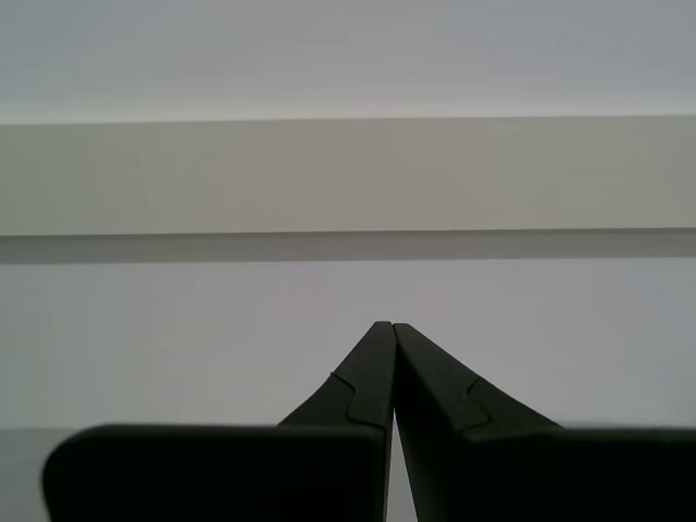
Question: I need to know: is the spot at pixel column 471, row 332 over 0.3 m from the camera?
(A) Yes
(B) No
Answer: (A)

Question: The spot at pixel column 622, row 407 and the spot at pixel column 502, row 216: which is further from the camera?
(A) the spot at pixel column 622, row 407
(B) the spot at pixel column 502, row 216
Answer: (A)

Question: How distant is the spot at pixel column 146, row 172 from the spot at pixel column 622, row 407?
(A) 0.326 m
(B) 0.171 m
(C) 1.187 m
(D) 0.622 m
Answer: (D)

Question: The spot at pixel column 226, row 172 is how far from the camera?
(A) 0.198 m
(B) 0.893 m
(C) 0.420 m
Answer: (C)

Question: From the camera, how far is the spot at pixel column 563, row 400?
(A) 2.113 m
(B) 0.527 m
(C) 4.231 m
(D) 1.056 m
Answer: (B)

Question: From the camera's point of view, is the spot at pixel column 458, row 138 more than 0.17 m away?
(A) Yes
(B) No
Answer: (A)

